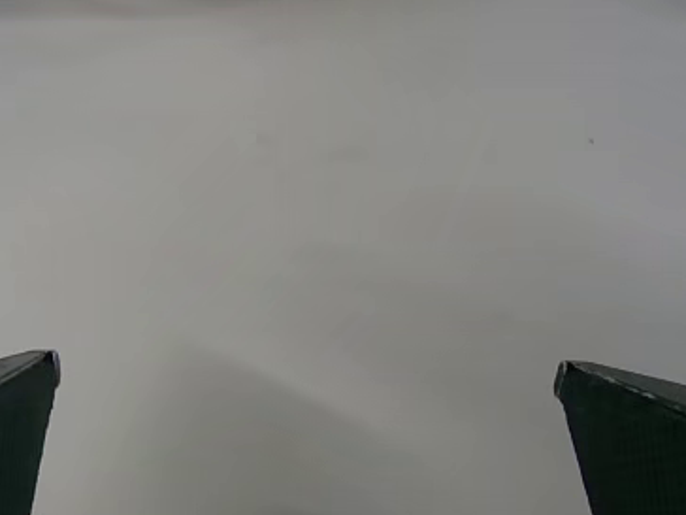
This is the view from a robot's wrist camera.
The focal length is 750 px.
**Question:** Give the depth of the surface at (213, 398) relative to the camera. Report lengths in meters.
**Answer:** 0.140 m

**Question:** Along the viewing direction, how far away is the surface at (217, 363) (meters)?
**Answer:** 0.148 m

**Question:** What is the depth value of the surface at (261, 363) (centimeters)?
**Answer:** 14.9 cm

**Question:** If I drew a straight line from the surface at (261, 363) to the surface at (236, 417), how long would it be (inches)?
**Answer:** 0.6 in

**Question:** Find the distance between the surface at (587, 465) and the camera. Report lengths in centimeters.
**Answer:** 9.3 cm

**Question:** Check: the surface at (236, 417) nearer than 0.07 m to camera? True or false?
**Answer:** False

